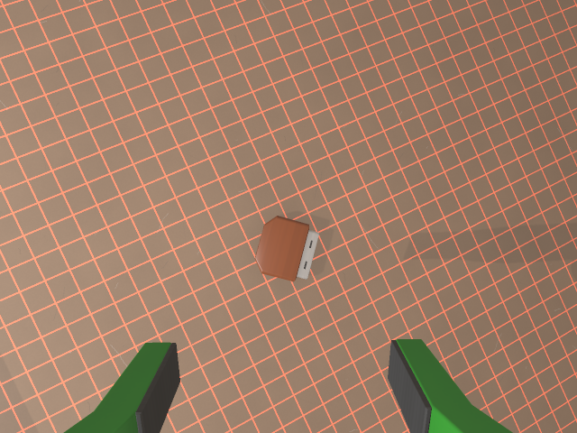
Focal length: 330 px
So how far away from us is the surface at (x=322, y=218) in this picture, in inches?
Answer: around 8.5 in
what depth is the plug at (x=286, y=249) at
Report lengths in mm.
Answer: around 199 mm
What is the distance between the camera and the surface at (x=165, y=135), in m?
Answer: around 0.203 m
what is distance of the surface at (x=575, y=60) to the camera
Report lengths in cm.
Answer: around 24.9 cm
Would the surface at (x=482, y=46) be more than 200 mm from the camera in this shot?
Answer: yep
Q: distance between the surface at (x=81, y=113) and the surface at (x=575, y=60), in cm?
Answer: around 35.2 cm
